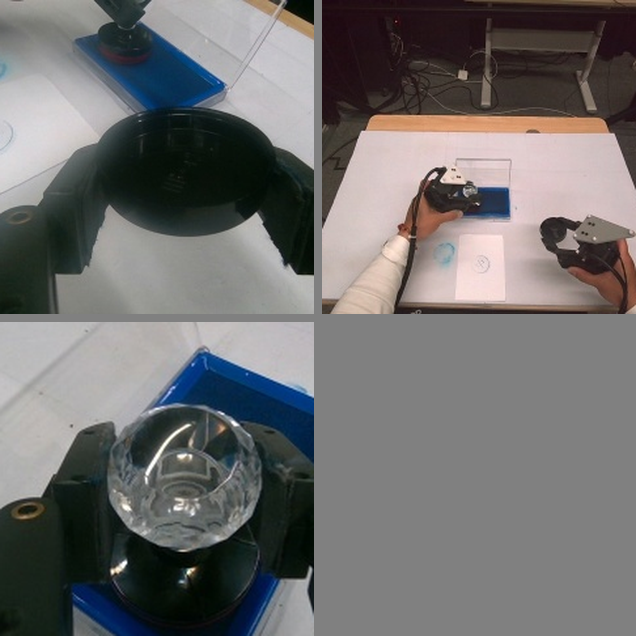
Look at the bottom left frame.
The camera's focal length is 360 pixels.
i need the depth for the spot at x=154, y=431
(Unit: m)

0.092

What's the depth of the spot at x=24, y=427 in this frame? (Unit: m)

0.184

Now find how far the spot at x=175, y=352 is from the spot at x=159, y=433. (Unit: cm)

13.1

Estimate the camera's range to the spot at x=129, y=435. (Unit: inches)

3.6

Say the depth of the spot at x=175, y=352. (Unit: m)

0.207

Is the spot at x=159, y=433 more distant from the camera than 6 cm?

yes

